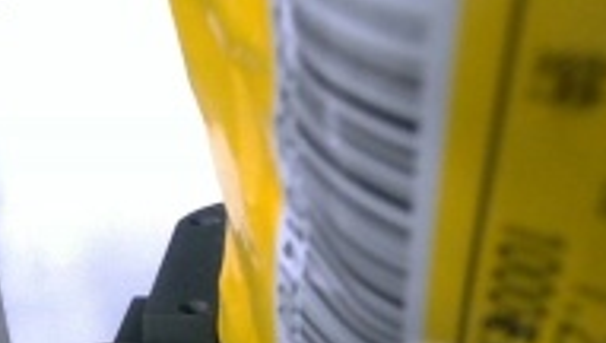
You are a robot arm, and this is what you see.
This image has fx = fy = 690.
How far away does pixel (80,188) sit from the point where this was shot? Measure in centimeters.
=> 26.7 cm
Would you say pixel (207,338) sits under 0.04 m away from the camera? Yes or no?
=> No
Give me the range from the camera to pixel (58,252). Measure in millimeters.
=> 249 mm
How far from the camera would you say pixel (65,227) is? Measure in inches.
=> 10.1 in
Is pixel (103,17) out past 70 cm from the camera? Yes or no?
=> No
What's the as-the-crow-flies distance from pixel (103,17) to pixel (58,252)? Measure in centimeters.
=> 13.8 cm
